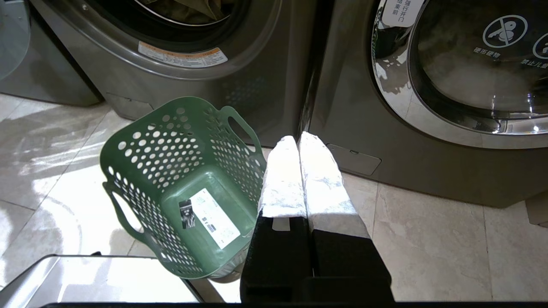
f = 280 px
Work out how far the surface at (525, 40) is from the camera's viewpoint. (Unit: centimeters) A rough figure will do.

It's about 44 centimeters away.

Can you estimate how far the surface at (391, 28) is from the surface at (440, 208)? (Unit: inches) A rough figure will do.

27 inches or so.

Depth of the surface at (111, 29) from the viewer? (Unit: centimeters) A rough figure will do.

Its depth is about 70 centimeters.

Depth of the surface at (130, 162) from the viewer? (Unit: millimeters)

I'd say 689 millimeters.

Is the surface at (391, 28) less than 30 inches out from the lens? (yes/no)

yes

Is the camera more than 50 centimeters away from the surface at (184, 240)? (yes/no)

yes

